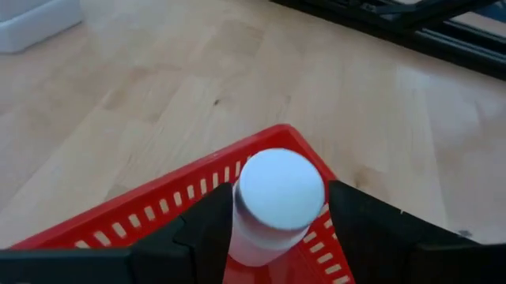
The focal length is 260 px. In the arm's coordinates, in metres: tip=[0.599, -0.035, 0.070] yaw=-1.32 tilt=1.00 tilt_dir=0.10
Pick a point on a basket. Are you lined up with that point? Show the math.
Basket: pixel (190, 189)
Going straight down, the gripper lands at: (278, 189)
Error right in the picture ~ -0.037 m
Error up in the picture ~ 0.007 m
Picture right, in the arm's axes = (cos(yaw), sin(yaw)) = (cos(-1.32), sin(-1.32)) = (0.248, -0.969)
Picture up, in the arm's axes = (-sin(yaw), cos(yaw)) = (0.969, 0.248)
Move = error right * picture right + error up * picture up = -0.037 * (0.248, -0.969) + 0.007 * (0.969, 0.248) = (-0.002, 0.038) m
Target = tip + move = (0.599, -0.035) + (-0.002, 0.038) = (0.597, 0.003) m
Distance to move = sqrt((-0.002)**2 + 0.038**2) = 0.038 m
Lined up (within 0.02 m)? 0.038 >= 0.02, so no
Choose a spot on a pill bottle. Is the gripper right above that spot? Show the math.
Pill bottle: pixel (278, 207)
Going straight down, the gripper lands at: (278, 189)
Error right in the picture ~ -0.003 m
Error up in the picture ~ -0.012 m
Picture right, in the arm's axes = (cos(yaw), sin(yaw)) = (cos(-1.32), sin(-1.32)) = (0.248, -0.969)
Picture up, in the arm's axes = (-sin(yaw), cos(yaw)) = (0.969, 0.248)
Move = error right * picture right + error up * picture up = -0.003 * (0.248, -0.969) + (-0.012) * (0.969, 0.248) = (-0.012, 0.000) m
Target = tip + move = (0.599, -0.035) + (-0.012, 0.000) = (0.587, -0.035) m
Distance to move = sqrt((-0.012)**2 + 0.000**2) = 0.012 m
Lined up (within 0.02 m)? 0.012 < 0.02, so yes
